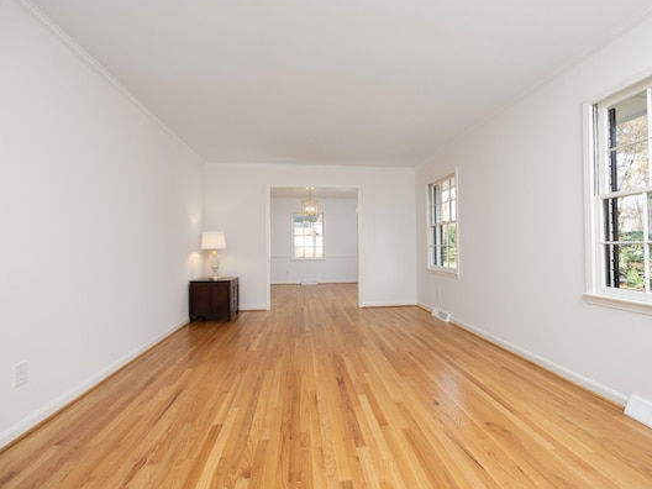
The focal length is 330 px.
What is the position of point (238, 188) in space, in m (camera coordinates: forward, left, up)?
(5.68, 1.46, 0.95)

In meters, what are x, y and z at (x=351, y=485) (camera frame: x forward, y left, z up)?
(1.48, -0.11, -1.06)

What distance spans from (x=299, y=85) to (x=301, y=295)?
5287 mm

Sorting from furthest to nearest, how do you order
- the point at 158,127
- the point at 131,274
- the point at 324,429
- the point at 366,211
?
the point at 366,211, the point at 158,127, the point at 131,274, the point at 324,429

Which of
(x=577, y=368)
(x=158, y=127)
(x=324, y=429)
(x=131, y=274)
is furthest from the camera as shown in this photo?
(x=158, y=127)

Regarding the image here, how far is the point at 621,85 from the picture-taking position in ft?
7.11

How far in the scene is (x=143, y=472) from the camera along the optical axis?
161 centimetres

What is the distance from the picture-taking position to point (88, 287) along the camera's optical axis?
2.59 meters

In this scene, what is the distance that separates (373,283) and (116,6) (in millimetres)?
4955

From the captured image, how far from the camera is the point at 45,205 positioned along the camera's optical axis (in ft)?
7.06

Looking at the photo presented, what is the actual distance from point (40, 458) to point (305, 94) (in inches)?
123

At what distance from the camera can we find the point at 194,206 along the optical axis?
5075mm

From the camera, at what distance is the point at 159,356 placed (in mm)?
3378

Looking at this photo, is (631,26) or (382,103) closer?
(631,26)

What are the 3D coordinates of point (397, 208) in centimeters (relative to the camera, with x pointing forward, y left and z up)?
(604, -130, 66)

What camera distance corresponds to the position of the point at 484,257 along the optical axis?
3834 millimetres

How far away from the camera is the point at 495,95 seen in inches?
125

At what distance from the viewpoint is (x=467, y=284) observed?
4.25 metres

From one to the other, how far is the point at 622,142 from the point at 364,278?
13.5 feet

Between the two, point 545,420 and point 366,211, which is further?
point 366,211

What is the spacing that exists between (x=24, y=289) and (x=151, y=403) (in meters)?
1.05

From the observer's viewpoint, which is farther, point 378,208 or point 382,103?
point 378,208

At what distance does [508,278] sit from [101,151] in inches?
154
